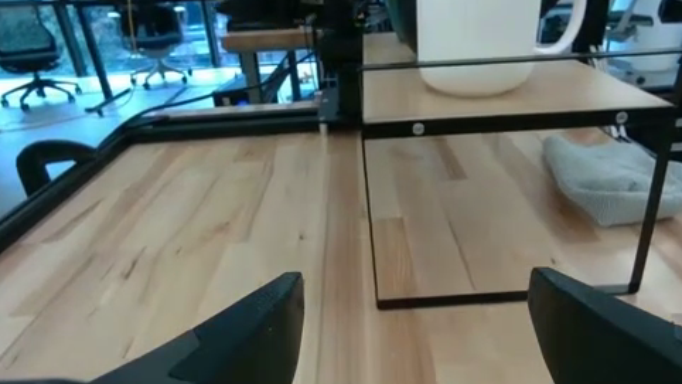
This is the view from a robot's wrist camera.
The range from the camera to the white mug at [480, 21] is 304 millimetres.
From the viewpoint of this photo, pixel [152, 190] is 593 millimetres away.
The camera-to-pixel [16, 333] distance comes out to 364 millimetres.
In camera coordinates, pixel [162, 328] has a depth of 355 millimetres.
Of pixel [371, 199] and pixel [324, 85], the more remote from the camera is pixel [324, 85].
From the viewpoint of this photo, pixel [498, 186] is 533 millimetres away.
